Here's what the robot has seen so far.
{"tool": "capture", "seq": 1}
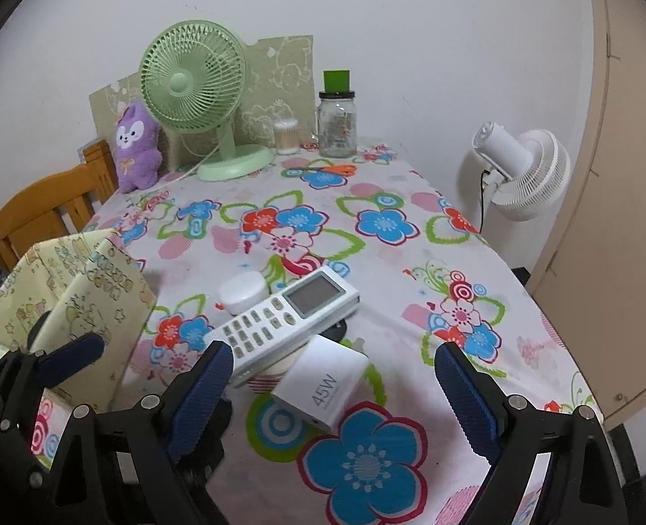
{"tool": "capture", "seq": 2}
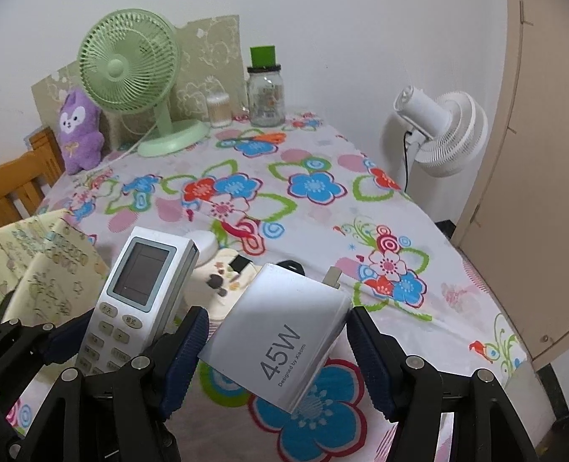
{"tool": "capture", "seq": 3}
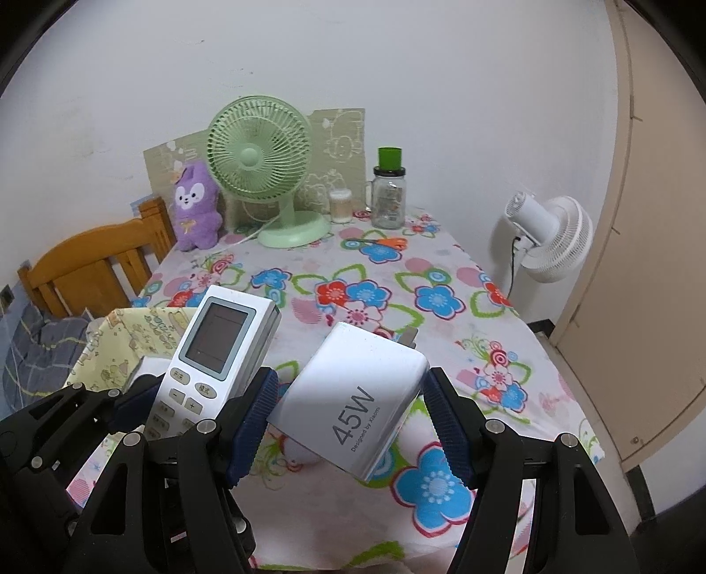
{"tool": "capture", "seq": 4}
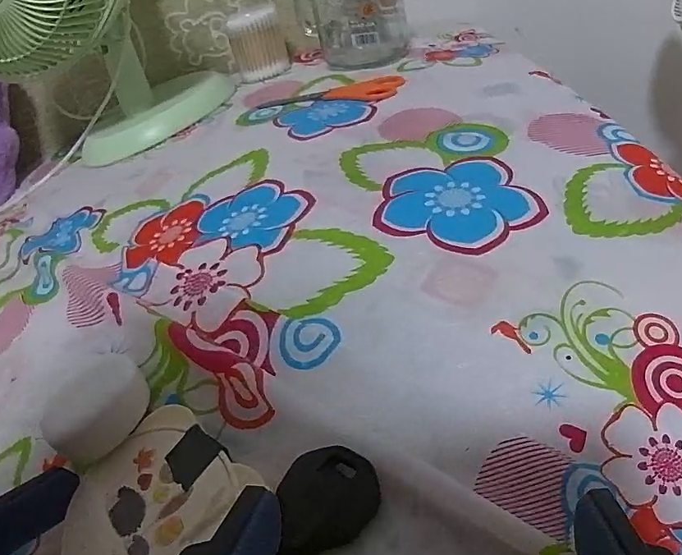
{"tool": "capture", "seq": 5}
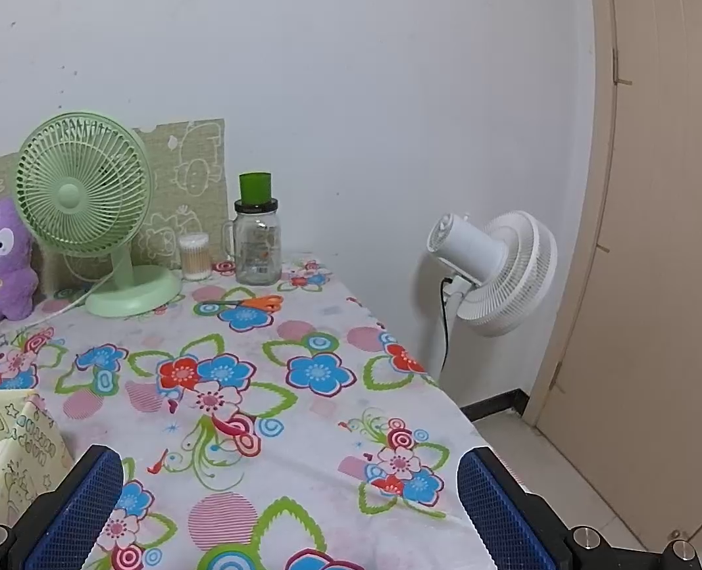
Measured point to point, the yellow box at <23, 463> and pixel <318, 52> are 781 mm apart.
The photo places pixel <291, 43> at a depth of 663 mm.
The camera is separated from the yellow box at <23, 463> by 202 mm.
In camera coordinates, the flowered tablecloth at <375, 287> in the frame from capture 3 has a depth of 439 mm.
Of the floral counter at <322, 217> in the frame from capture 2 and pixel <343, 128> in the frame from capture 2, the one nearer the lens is the floral counter at <322, 217> in the frame from capture 2.
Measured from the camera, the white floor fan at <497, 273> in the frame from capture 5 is 815 mm away.
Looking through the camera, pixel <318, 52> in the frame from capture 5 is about 691 mm away.
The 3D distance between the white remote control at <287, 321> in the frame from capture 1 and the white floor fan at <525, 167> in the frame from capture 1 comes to 698 mm.
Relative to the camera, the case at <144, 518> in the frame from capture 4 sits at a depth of 140 mm.
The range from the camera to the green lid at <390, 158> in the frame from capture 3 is 511 mm.
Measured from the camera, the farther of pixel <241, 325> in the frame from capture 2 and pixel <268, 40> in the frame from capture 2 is pixel <268, 40> in the frame from capture 2.
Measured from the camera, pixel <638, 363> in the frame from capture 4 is 145 mm away.
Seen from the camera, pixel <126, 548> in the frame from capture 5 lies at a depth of 229 mm.
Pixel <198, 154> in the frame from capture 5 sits 682 mm from the camera.
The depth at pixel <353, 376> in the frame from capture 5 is 463 mm.
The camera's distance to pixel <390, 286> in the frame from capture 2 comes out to 229 mm.
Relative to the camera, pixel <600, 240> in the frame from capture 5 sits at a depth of 1068 mm.
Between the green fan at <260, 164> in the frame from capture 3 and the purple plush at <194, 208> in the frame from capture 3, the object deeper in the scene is the purple plush.
